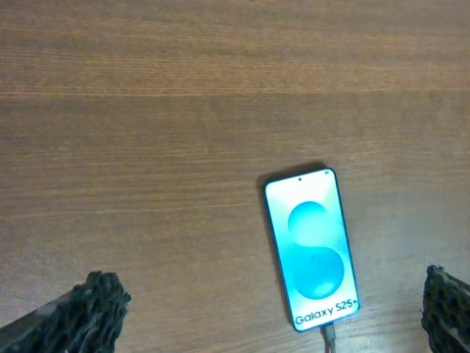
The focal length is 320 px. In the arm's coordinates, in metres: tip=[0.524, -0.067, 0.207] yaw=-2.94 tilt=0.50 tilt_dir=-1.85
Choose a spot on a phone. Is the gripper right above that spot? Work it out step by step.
Phone: at (302, 196)
Where the gripper would land: (220, 207)
Gap right in the picture ≈ 0.078 m
Gap up in the picture ≈ 0.011 m
Picture right, in the arm's axes = (cos(yaw), sin(yaw)) = (cos(-2.94), sin(-2.94)) = (-0.980, -0.200)
Picture up, in the arm's axes = (-sin(yaw), cos(yaw)) = (0.200, -0.980)
Move = gap right × picture right + gap up × picture up = 0.078 × (-0.980, -0.200) + 0.011 × (0.200, -0.980) = (-0.074, -0.026) m
Target = tip + move = (0.524, -0.067) + (-0.074, -0.026) = (0.450, -0.093) m
Distance to move = √((-0.074)² + (-0.026)²) = 0.078 m
Lined up (within 0.02 m)? 0.078 ≥ 0.02, so no
